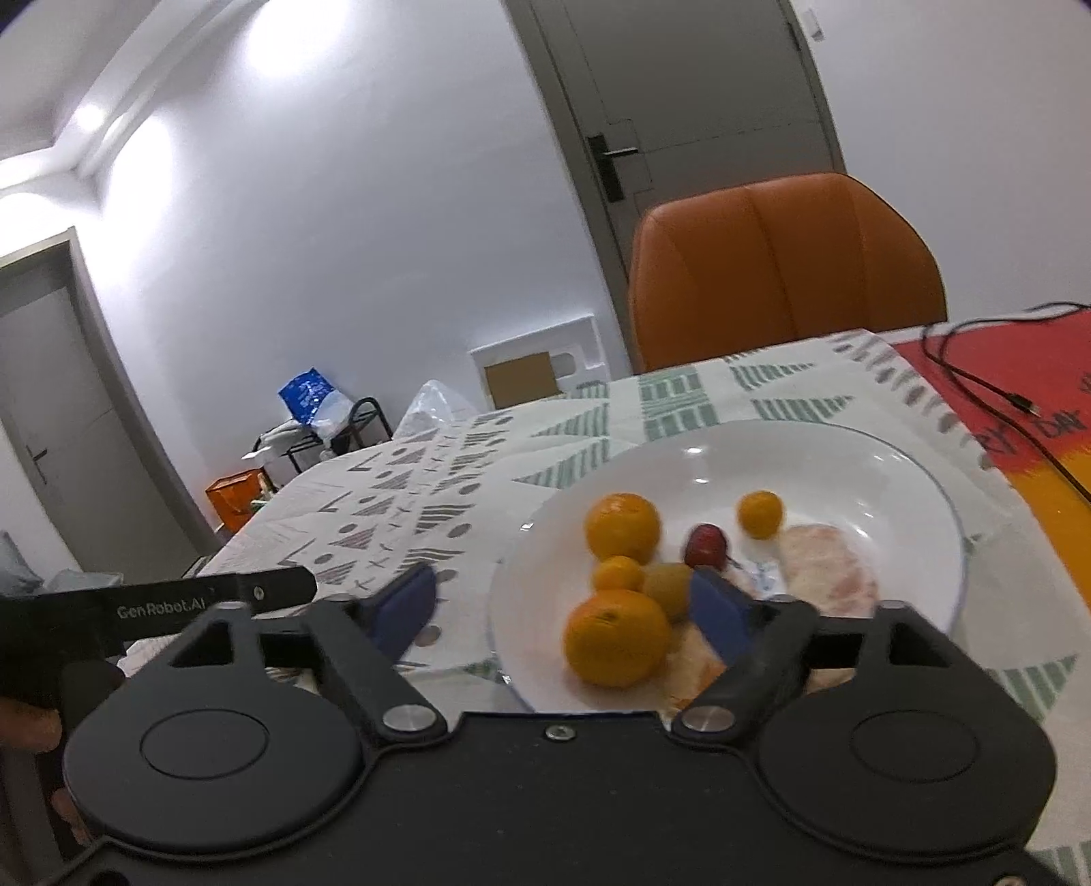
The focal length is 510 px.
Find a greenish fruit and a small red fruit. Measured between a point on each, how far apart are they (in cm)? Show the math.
Greenish fruit: at (667, 585), depth ≈ 21.1 cm
Small red fruit: at (706, 546), depth ≈ 22.4 cm
Gap in the image plane ≈ 2.5 cm
Depth gap = 22.4 − 21.1 = 1.3 cm
Total distance = √(gap in the image plane² + depth gap²) = √(2.5² + 1.3²) = 2.8 cm
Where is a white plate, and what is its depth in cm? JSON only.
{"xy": [853, 471], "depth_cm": 22.4}
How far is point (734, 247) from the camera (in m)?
0.659
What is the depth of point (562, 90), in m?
1.324
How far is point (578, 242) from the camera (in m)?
1.573
